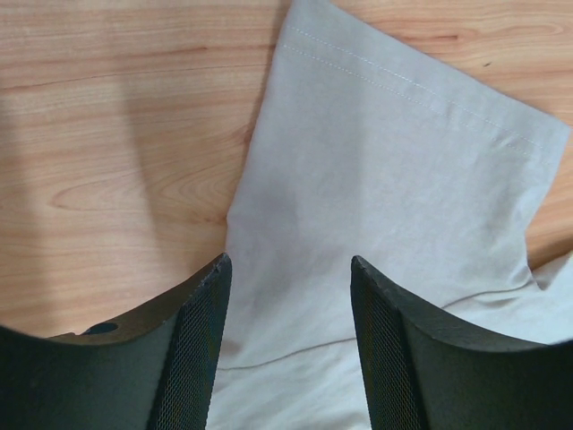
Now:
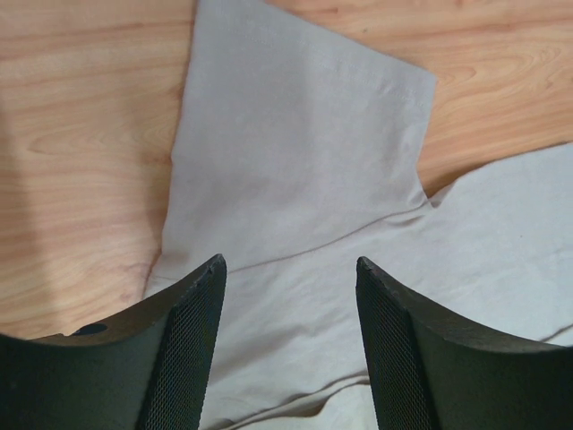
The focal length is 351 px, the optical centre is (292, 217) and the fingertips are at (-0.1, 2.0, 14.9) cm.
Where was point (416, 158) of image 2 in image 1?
[526, 228]
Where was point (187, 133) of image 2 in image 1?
[250, 188]
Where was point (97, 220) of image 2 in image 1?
[128, 290]
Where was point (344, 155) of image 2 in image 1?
[438, 220]
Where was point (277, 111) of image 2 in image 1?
[365, 164]
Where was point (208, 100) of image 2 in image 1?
[282, 149]
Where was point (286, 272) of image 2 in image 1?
[350, 355]
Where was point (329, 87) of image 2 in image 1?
[433, 136]
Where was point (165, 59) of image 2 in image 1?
[231, 94]
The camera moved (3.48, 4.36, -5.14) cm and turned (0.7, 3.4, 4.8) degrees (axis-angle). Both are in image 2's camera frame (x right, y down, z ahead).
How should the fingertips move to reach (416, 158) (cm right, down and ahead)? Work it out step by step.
In image 1: (526, 228)
Lens distortion: small
With the camera's turn undone = (526, 228) rotated by (-0.7, -3.4, -4.8) degrees = (497, 214)
Shift in x = 497 - 416 = 81 px
Pixels from centre = 497 - 292 = 205 px
Depth = (focal length * move right - pixels from centre * move ahead) / shift = (351 * 3.48 - 205 * (-5.14)) / 81 = (1221.48 - (-1053.7)) / 81 = 2275.18 / 81 = 28.1 cm
Right of the camera = (x - centre x) * depth / focal length = (416 - 292) * 28.1 / 351 = 9.9 cm
Down from the camera = (y - centre y) * depth / focal length = (158 - 217) * 28.1 / 351 = -4.7 cm
From the fingertips = (right, down, depth) - fingertips = (9.9, -4.7, 28.1) - (-0.1, 2.0, 14.9) = (10.0, -6.7, 13.2) cm
Between the fingers? no
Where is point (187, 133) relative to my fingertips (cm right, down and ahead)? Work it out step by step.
In image 1: (250, 188)
Lens distortion: small
With the camera's turn undone = (250, 188) rotated by (-0.7, -3.4, -4.8) degrees = (227, 197)
Shift in y = 197 - 133 = 64 px
Pixels from centre = 197 - 217 = -20 px
Depth = (focal length * move down - pixels from centre * move ahead) / shift = (351 * 4.36 - (-20) * (-5.14)) / 64 = (1530.36 - 102.8) / 64 = 1427.56 / 64 = 22.3 cm
Right of the camera = (x - centre x) * depth / focal length = (187 - 292) * 22.3 / 351 = -6.7 cm
Down from the camera = (y - centre y) * depth / focal length = (133 - 217) * 22.3 / 351 = -5.3 cm
From the fingertips = (right, down, depth) - fingertips = (-6.7, -5.3, 22.3) - (-0.1, 2.0, 14.9) = (-6.6, -7.3, 7.4) cm
Between the fingers? no
